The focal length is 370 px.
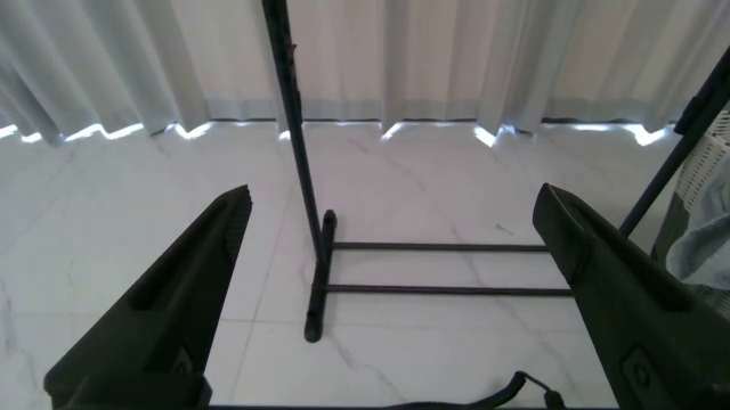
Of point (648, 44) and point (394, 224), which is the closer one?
point (394, 224)

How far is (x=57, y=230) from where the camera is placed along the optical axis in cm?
114.5

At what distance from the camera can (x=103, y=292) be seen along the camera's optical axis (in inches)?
38.55

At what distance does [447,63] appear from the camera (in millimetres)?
1364

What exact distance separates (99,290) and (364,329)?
72.4 centimetres

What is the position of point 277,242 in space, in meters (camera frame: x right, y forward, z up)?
(-0.257, 1.094, -0.107)

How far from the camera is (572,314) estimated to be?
0.90 metres

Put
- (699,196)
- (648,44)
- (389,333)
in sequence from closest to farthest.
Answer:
(699,196) < (389,333) < (648,44)

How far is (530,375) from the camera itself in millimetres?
795

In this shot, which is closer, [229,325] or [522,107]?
[229,325]

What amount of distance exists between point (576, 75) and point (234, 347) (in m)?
1.45

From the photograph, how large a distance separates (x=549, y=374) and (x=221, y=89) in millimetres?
1465

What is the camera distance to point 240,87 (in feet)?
4.83

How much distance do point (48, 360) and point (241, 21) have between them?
1.14 meters

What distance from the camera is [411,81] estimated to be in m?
1.42

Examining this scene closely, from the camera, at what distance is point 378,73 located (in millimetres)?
1390

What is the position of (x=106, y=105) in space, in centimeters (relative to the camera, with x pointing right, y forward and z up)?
(-103.5, 146.0, 40.5)

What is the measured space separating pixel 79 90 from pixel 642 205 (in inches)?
73.33

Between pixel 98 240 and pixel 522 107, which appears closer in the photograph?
pixel 98 240

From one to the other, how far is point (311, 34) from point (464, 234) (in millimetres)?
882

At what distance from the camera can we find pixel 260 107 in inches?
60.32

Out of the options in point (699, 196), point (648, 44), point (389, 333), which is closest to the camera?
point (699, 196)

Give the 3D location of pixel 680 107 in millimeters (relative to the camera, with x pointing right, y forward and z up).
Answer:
(1208, 1405, 378)
